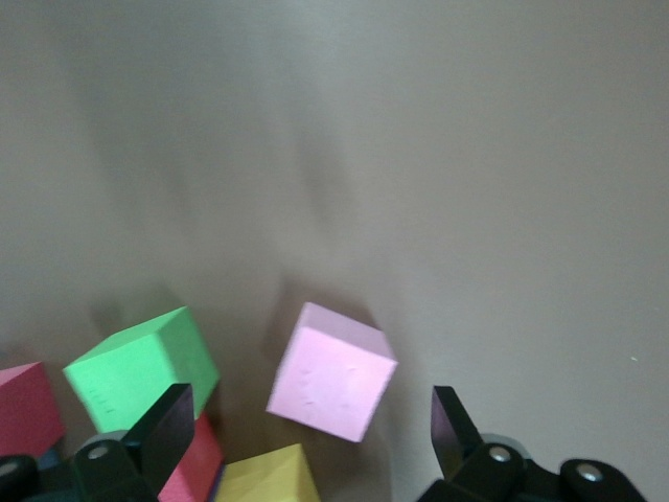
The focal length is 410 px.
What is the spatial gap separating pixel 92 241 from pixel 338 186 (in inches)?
7.16

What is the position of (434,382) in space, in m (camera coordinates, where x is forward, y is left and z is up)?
(0.316, -0.075, -0.099)

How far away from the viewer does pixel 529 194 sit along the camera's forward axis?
0.298 metres

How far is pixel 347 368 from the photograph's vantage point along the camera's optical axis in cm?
24.9

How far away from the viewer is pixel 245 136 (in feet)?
0.932

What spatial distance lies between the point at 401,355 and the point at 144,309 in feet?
0.645

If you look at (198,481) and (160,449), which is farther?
(198,481)

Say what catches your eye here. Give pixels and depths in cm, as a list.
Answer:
- tilted pink block (332, 370): 24.9 cm

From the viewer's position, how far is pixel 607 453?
0.332 meters

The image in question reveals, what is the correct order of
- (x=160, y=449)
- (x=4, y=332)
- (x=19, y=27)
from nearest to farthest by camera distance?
(x=160, y=449) → (x=19, y=27) → (x=4, y=332)

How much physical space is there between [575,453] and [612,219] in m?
0.193

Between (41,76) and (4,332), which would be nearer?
(41,76)

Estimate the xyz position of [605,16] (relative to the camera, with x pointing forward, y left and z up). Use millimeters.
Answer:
(282, -188, 168)

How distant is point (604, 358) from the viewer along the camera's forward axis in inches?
12.56

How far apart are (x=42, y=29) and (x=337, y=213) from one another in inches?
9.15

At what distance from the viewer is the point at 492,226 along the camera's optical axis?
30.0 cm

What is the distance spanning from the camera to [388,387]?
0.315m

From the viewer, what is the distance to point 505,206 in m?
0.298
